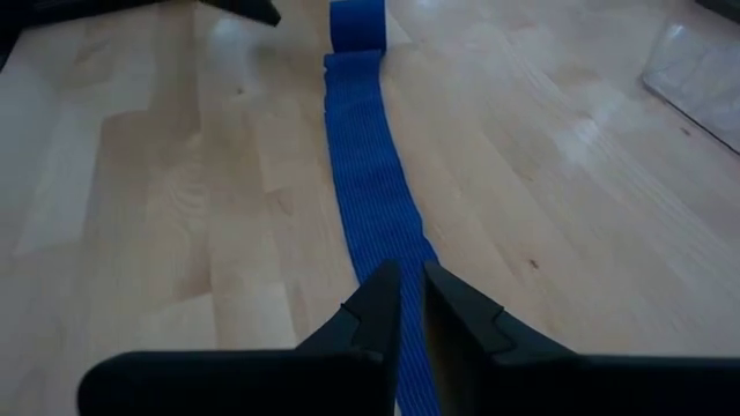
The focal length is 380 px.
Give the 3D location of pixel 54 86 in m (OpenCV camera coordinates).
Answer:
(-0.325, -0.127, 0.379)

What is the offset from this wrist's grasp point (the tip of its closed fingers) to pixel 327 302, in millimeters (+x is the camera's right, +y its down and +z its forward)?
(-36, 35, 109)

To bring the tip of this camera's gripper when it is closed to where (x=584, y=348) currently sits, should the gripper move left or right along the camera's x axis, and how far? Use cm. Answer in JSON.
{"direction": "right", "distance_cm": 9.9}

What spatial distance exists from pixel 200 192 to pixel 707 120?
390mm

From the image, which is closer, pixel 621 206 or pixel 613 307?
pixel 613 307

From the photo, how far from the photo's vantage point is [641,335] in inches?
7.66

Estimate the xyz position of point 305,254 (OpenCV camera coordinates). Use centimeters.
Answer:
(-4.2, 2.9, 23.8)

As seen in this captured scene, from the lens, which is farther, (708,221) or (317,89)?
(317,89)

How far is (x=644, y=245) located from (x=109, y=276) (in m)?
0.335

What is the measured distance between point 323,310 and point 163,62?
33.8 centimetres

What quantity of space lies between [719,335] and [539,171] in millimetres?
133

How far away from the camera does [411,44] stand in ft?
1.250

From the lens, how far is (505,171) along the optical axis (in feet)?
0.883

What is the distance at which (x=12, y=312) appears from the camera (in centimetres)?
22.7

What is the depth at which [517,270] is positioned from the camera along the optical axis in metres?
0.222

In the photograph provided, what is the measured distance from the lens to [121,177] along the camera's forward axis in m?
0.292

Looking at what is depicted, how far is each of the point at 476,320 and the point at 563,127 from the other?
27.3 cm

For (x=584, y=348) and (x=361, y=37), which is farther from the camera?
(x=361, y=37)

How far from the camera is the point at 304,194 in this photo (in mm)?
269

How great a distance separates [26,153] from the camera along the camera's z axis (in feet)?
1.046

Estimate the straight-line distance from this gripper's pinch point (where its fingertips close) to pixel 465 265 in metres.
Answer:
0.127

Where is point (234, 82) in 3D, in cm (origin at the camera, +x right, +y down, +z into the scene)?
(-13.4, -12.3, 36.1)

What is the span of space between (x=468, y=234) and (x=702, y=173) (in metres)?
0.172

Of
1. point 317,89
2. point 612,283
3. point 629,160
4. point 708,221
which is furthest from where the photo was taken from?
point 317,89

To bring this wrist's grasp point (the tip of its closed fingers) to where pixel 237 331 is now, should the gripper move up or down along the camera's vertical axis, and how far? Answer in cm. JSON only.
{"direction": "down", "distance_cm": 5.0}

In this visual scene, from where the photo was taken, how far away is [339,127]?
0.309m

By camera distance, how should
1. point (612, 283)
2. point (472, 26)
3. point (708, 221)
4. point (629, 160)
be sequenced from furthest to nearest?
point (472, 26), point (629, 160), point (708, 221), point (612, 283)
